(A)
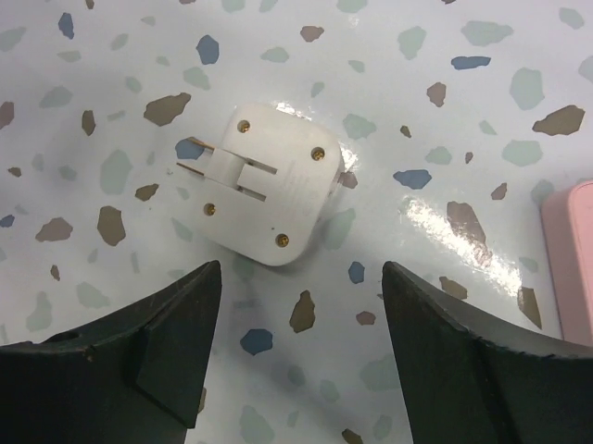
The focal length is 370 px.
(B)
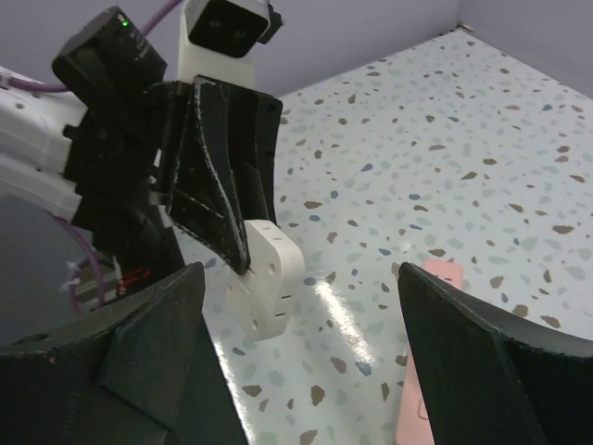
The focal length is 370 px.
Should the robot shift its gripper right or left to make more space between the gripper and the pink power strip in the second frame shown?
Left.
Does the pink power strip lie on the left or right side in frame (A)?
Right.
